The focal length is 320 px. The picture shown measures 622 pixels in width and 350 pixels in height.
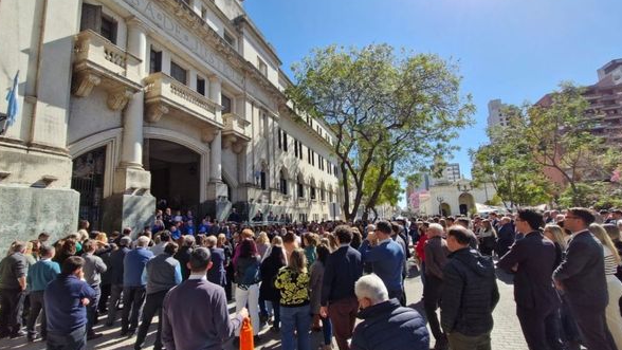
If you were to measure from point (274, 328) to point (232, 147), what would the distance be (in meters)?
14.5

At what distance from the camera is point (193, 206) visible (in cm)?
1705

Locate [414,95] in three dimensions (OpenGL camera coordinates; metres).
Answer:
(6.32, 4.87, -19.54)

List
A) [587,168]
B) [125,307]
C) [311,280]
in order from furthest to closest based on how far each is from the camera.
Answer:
[587,168], [125,307], [311,280]

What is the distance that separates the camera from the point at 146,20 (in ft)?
44.0

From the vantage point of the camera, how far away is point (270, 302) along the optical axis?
672 cm

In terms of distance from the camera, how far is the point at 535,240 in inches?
150

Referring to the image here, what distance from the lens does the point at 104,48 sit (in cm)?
1098

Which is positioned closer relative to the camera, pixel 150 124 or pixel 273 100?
pixel 150 124

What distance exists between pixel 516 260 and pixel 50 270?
7058mm

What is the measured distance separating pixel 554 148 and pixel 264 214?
781 inches

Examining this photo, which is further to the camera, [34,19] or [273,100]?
[273,100]

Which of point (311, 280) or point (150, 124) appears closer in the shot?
point (311, 280)

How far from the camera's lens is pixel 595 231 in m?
4.85

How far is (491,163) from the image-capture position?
33.6m

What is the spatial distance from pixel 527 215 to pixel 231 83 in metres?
18.1

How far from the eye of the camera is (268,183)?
2259 centimetres

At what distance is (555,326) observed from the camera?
382cm

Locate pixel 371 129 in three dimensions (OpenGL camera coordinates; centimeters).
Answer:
(380, 285, -1993)

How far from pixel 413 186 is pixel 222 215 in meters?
17.4

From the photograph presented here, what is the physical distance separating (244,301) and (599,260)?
5.14 meters

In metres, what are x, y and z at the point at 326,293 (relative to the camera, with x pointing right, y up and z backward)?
(0.20, -1.59, -4.25)

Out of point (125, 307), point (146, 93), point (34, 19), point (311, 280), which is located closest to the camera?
point (311, 280)
